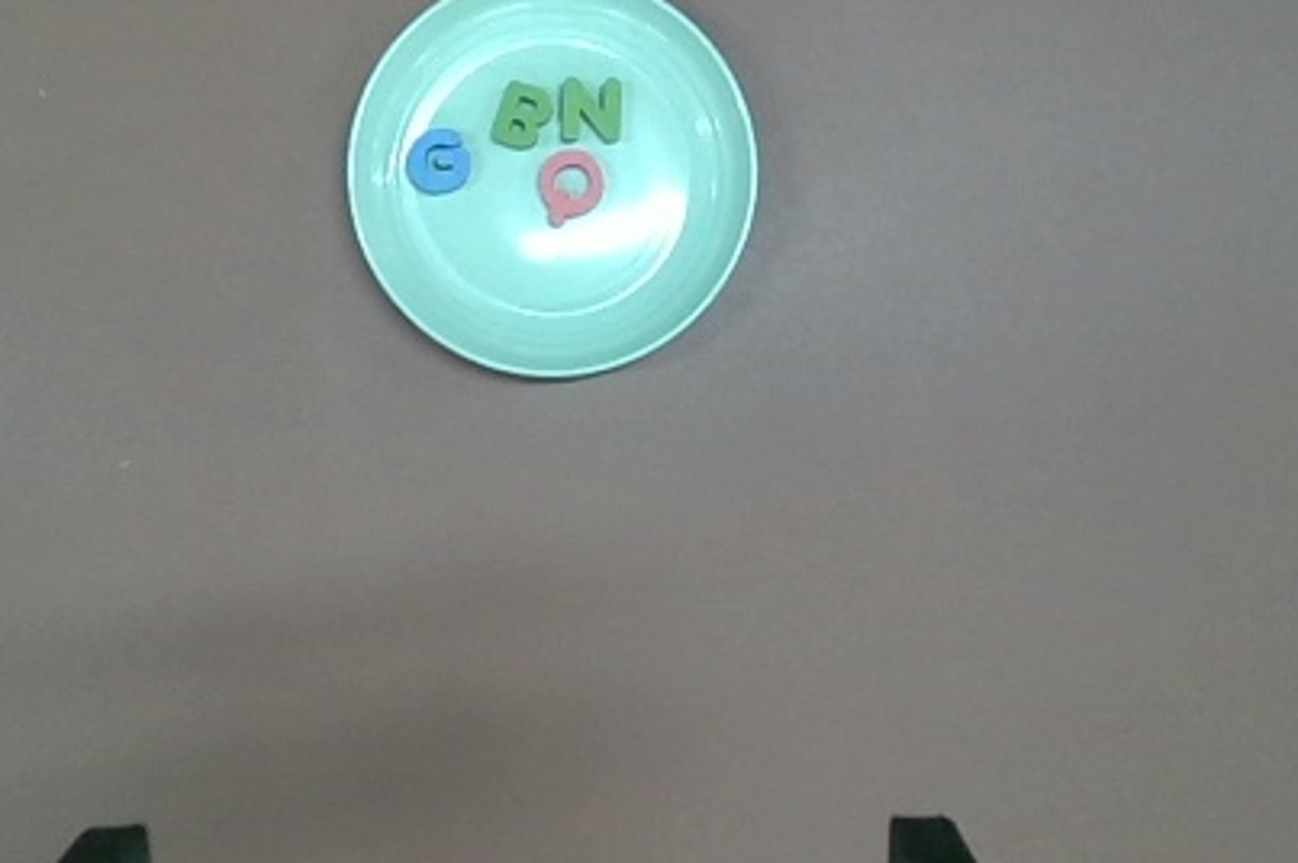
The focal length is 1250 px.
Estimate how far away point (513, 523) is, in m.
0.627
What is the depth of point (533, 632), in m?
0.626
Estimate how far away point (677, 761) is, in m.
0.627
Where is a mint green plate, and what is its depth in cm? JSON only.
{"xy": [549, 172], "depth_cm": 62.2}
